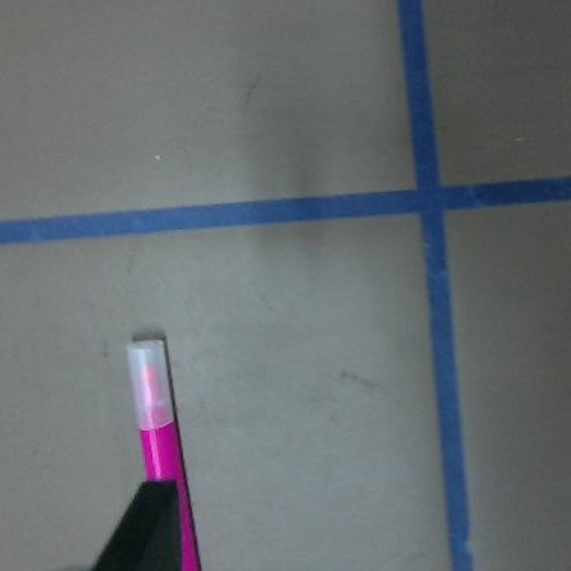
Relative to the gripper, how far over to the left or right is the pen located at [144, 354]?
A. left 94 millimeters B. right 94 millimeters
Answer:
A. left 94 millimeters
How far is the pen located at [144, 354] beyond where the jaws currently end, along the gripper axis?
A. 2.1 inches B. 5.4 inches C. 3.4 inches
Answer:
B. 5.4 inches
